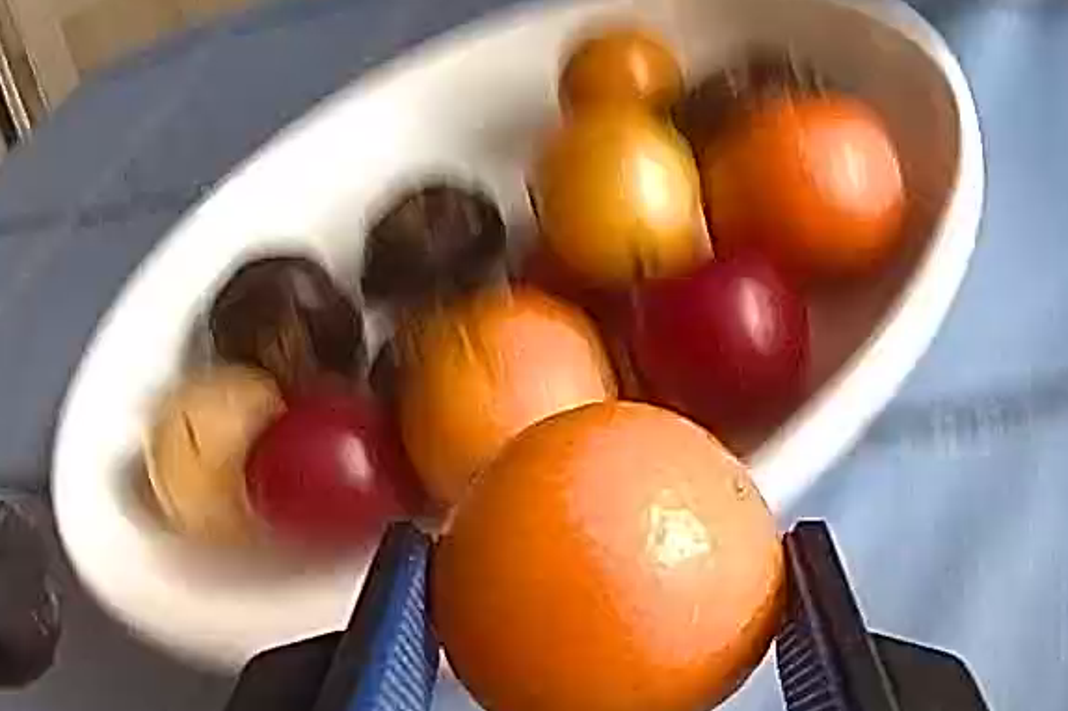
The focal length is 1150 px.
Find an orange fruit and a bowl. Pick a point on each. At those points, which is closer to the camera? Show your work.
Orange fruit: at (609, 574), depth ≈ 10.9 cm
Bowl: at (306, 190), depth ≈ 38.1 cm
Depths: 10.9 < 38.1
Answer: orange fruit
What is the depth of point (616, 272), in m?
0.25
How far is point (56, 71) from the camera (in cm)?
138.5
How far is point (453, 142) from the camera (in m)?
0.39
